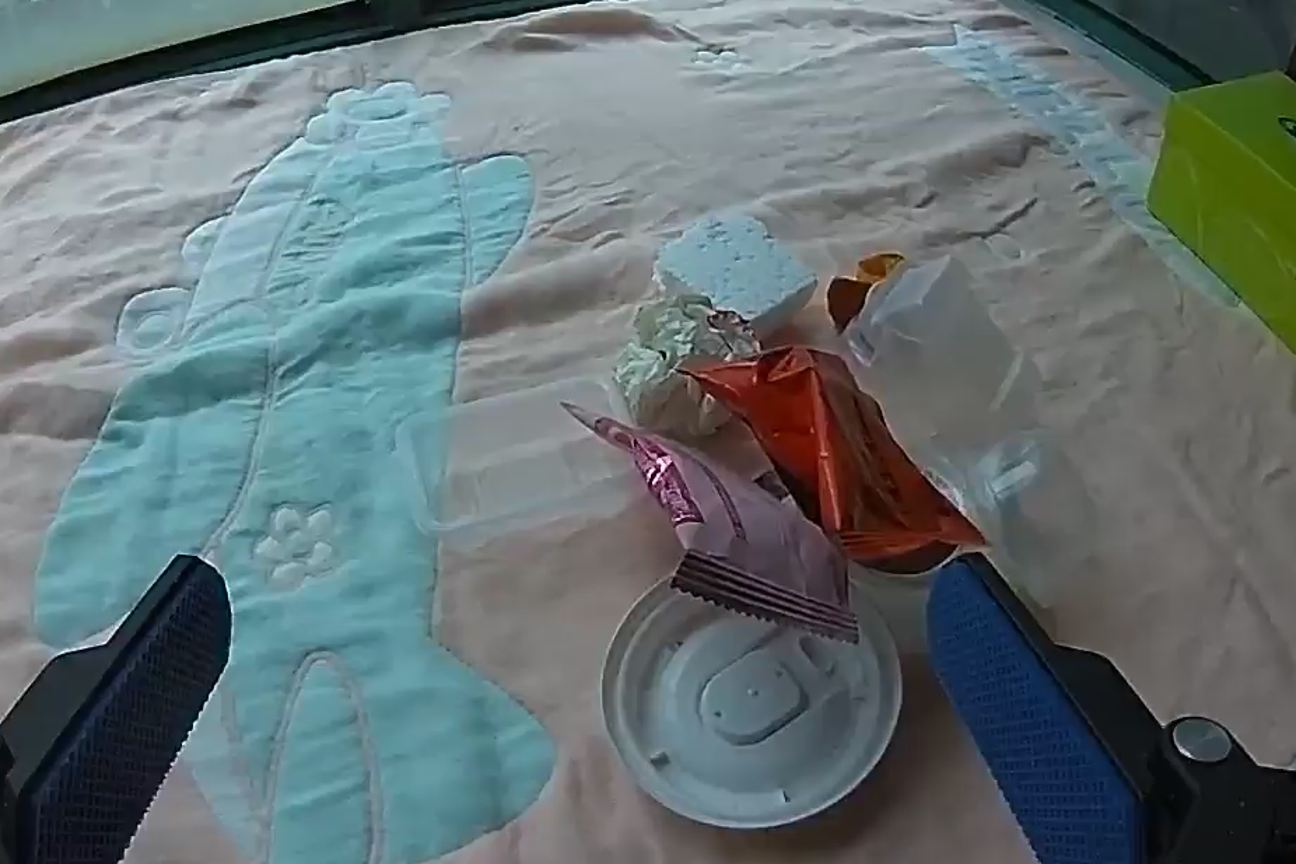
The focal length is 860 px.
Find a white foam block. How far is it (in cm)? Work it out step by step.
Position in the image: (724, 262)
Endpoints: (686, 230), (786, 321)
Span in the image = √((786 - 686)² + (321 - 230)²) = 135 px
True span ≈ 6.6 cm
Distance from the camera = focal length · true span / span in the image = 860 · 6.6 / 135 = 42.0 cm
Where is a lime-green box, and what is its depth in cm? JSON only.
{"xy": [1291, 206], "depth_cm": 35.6}
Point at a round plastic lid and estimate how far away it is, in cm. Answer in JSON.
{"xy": [748, 724], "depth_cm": 25.0}
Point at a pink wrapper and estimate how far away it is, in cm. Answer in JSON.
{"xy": [755, 553], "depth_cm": 20.7}
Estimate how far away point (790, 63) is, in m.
0.626
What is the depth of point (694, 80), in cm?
59.9
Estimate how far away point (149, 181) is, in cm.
51.9
